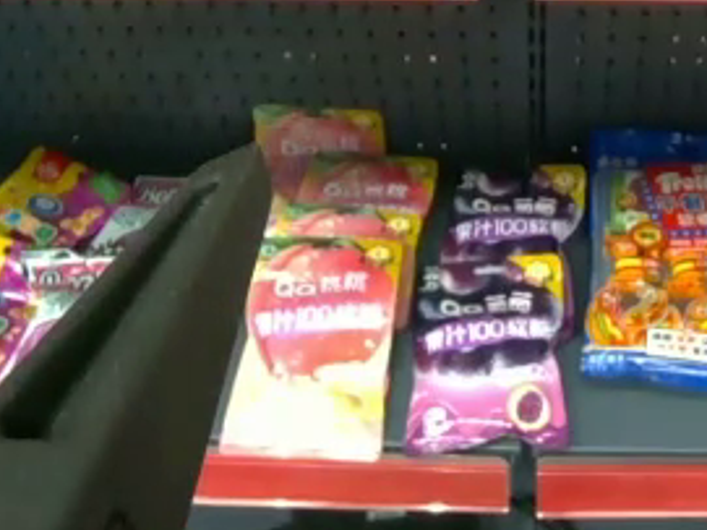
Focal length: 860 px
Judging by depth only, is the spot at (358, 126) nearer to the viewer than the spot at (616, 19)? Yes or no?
No
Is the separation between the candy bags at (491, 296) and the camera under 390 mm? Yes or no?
No
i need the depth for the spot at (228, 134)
778 mm
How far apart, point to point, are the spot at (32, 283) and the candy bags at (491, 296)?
343 mm
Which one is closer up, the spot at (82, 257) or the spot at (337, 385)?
The spot at (337, 385)
